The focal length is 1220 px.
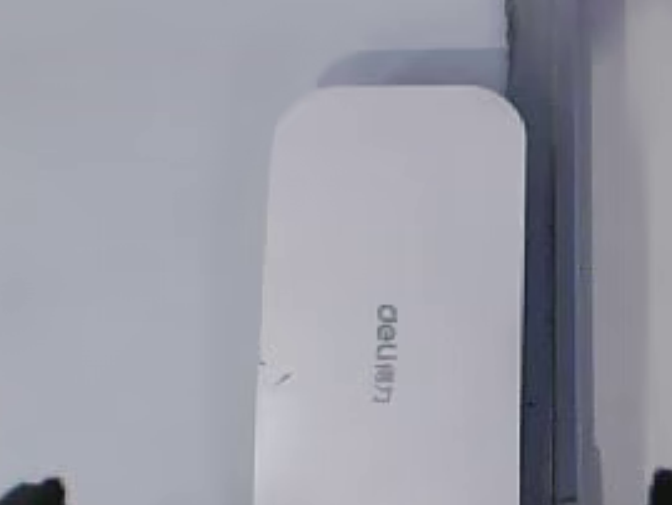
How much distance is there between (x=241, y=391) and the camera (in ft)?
1.043

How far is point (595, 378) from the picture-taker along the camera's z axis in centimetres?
31.1

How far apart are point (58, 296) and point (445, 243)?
0.368ft

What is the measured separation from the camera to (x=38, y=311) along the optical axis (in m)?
0.332

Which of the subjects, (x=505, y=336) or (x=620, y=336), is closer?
(x=505, y=336)

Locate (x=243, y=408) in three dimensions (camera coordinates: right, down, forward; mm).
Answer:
(-24, 41, 317)

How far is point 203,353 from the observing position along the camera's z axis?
12.67 inches

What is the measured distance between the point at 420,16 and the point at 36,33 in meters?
0.108

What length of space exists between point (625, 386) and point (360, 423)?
0.075 meters

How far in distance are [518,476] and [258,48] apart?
13.8cm

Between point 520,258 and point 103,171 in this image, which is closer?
point 520,258

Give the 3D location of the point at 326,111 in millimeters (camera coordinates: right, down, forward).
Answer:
(-2, -34, 300)

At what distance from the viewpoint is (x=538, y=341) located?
30.2 centimetres

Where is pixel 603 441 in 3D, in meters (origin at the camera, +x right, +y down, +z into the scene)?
(0.068, 0.048, 0.308)

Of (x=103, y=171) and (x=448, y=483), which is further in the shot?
(x=103, y=171)

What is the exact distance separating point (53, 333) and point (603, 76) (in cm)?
16.1

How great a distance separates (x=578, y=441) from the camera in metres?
0.299

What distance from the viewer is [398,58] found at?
32.7 cm

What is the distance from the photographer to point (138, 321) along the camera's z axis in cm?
32.7

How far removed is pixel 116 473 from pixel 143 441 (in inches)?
0.43

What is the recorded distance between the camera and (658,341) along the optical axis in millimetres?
310
